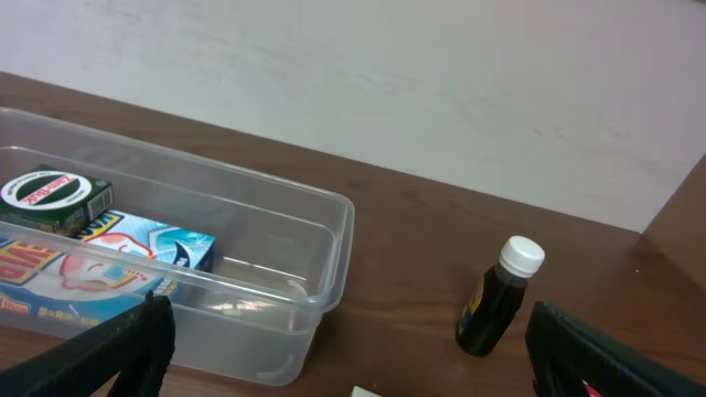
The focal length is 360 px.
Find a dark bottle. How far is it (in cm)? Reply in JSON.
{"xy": [491, 308], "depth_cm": 29.5}
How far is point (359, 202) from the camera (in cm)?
50.4
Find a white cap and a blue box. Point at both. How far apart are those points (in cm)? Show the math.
White cap: at (523, 253), depth ≈ 27.7 cm
Blue box: at (74, 292), depth ≈ 21.2 cm
Offset in the image plane ≈ 30.0 cm
Depth offset = 27.7 - 21.2 = 6.5 cm
Total distance = √(offset in the image plane² + depth offset²) = √(30.0² + 6.5²) = 30.7 cm
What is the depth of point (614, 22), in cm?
50.0
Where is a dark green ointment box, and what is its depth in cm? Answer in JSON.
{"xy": [52, 199], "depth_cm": 27.2}
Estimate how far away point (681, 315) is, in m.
0.460
